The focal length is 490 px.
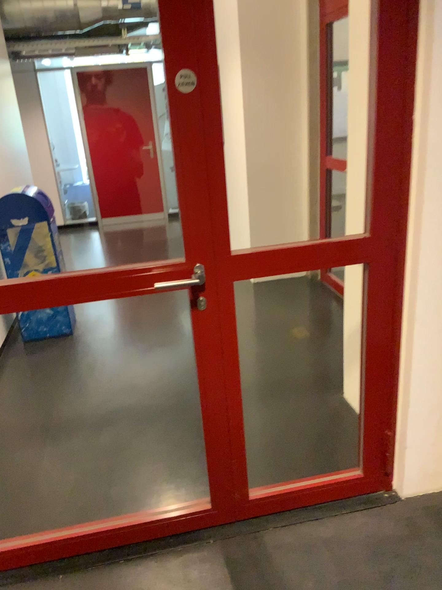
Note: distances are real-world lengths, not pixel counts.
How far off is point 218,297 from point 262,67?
2.99 metres

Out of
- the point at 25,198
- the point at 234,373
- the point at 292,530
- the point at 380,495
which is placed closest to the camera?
the point at 234,373

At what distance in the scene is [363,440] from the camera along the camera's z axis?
77.7 inches

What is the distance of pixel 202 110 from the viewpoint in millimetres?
1403

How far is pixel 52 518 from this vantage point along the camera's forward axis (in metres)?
2.04

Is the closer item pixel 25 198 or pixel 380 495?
pixel 380 495

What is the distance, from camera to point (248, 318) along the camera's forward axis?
3.79m

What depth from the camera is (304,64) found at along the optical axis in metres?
3.92

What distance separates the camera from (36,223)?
3.57m

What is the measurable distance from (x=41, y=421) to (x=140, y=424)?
1.86ft

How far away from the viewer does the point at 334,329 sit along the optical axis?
3.52 metres

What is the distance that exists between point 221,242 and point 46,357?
2312mm

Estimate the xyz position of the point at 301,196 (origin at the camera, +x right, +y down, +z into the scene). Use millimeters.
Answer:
(713, -809, 4305)

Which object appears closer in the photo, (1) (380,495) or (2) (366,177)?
(2) (366,177)

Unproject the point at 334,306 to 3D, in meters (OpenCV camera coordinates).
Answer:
(0.90, 0.14, 3.89)

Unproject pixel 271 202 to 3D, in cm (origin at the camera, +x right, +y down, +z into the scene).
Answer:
(45, -75, 429)

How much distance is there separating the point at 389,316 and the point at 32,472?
1766 mm

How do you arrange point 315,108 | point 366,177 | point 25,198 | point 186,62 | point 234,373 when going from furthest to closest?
point 315,108 → point 25,198 → point 234,373 → point 366,177 → point 186,62

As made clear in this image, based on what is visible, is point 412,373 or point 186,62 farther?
point 412,373

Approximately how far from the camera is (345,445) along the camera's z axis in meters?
2.33

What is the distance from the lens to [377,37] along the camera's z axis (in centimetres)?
146

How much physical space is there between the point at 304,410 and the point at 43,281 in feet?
5.33

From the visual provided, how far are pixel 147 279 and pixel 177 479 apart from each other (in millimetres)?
1107
